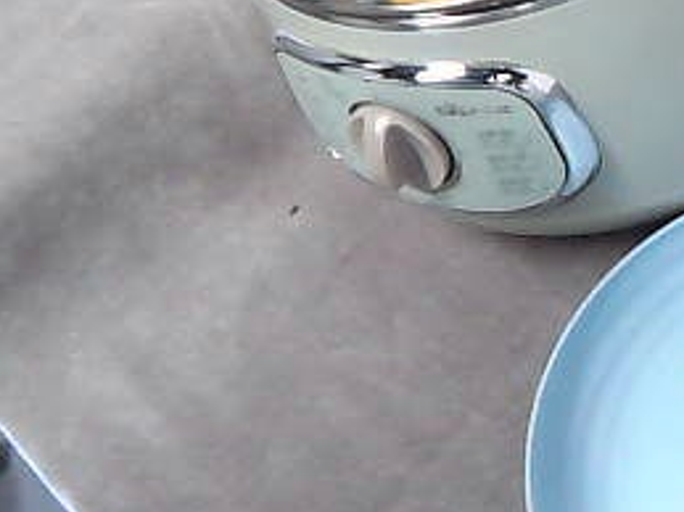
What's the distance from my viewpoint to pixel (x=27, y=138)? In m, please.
0.632
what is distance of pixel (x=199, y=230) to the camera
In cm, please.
54.3
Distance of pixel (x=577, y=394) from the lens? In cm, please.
40.0
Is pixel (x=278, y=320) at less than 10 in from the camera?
no
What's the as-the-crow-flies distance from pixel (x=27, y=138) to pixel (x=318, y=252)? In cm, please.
20.5
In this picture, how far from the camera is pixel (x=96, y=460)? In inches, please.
19.4
